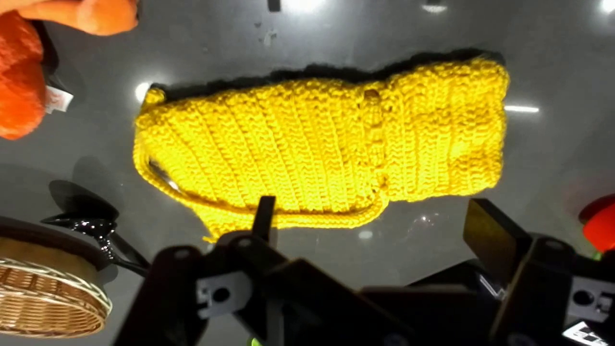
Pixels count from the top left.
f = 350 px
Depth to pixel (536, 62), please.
It's 261 millimeters away.
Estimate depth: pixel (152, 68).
The camera is 260 millimeters from pixel (152, 68).
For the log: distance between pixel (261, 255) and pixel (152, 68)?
Just about 209 millimeters.
